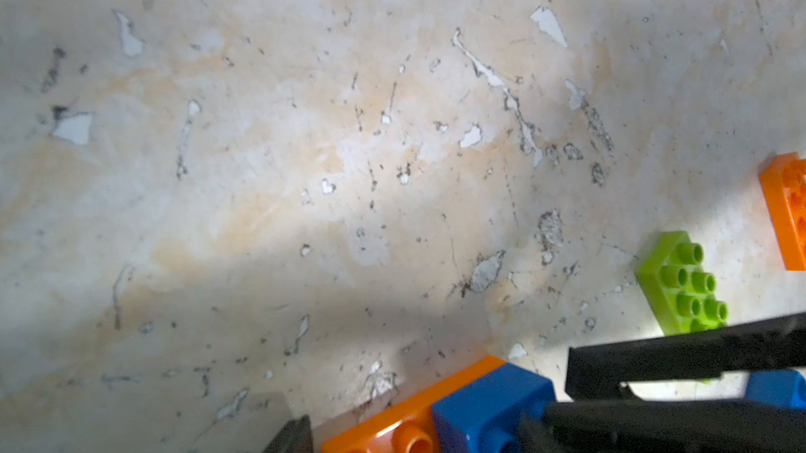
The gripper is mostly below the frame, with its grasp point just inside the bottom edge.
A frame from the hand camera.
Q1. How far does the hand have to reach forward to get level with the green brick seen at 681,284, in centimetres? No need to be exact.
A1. 6

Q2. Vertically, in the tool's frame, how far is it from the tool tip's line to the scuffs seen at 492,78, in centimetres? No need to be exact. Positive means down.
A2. -8

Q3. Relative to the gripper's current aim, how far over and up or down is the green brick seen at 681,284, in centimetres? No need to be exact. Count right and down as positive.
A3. (11, 0)

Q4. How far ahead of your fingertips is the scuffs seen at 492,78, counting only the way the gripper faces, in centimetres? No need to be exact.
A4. 7

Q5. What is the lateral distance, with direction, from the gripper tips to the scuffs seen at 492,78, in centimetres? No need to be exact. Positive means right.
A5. 3

